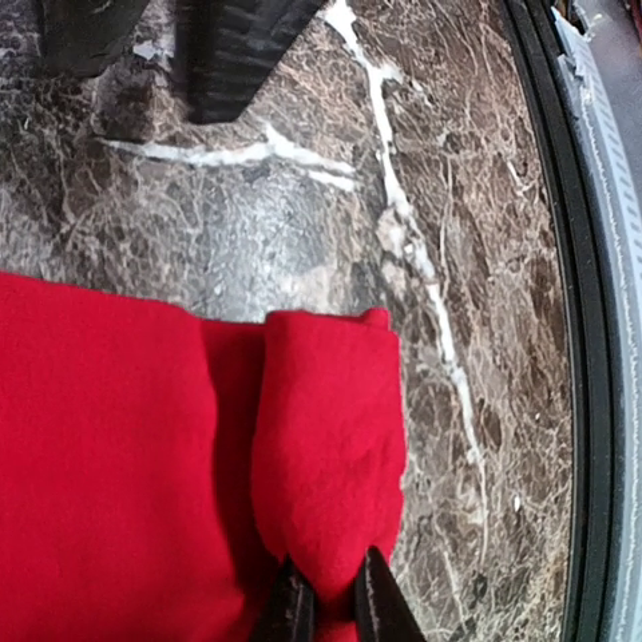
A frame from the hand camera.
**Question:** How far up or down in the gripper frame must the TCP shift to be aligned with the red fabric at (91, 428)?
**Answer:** Target offset 3.6cm up.

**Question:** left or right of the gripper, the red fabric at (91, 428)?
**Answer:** Confirmed: left.

